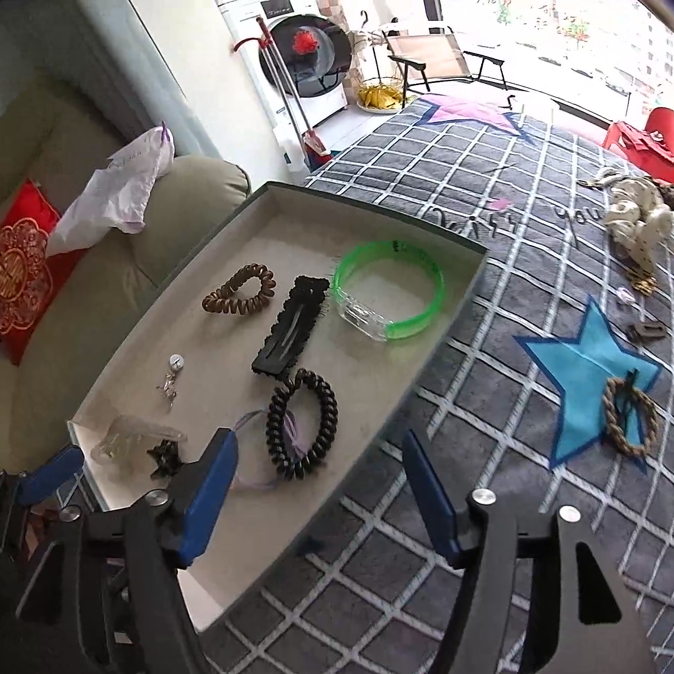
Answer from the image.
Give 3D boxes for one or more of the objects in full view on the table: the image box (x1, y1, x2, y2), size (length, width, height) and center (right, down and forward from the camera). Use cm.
brown braided hair tie: [202, 263, 276, 315], [5.6, 3.6, 2.0], [-7.3, -3.3, 23.7] cm

